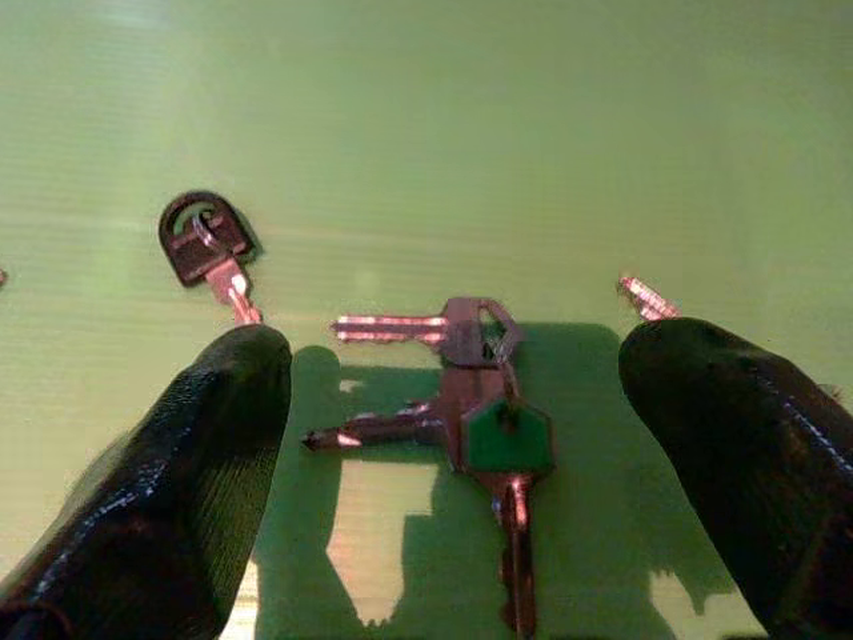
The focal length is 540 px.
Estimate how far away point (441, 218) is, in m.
0.15
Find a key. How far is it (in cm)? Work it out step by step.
Position in the image: (475, 334)
Opposite edges: (335, 332), (520, 332)
Size in pixels = 520 - 335 = 185 px
True size: about 4.6 cm
Depth = focal length * true size / size in pixels = 540 * 4.6 / 185 = 13.4 cm
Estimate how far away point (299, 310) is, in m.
0.13
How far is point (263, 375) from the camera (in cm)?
8.5
